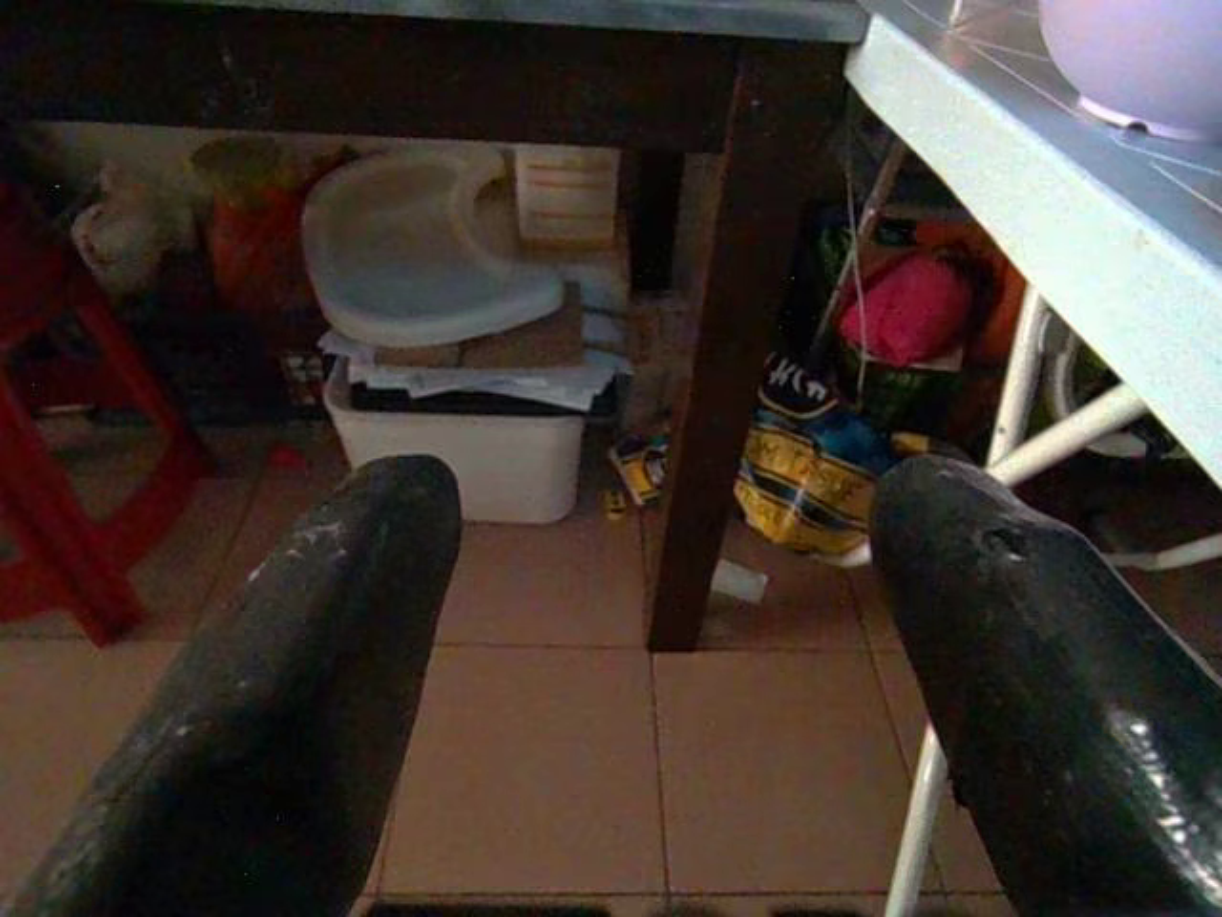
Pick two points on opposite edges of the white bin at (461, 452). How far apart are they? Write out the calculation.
True size ≈ 30.8 cm
Edge pixels: (332, 421), (577, 480)
Size in pixels = √((577 − 332)² + (480 − 421)²) = 252 px
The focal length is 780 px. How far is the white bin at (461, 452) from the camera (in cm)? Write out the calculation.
Depth = focal length × true size / size in pixels = 780 × 30.8 / 252 = 95.3 cm
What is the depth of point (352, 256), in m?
0.99
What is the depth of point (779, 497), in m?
0.91
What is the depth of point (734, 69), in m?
0.49
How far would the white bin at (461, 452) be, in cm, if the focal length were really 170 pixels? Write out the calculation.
Depth = focal length × true size / size in pixels = 170 × 30.8 / 252 = 20.8 cm
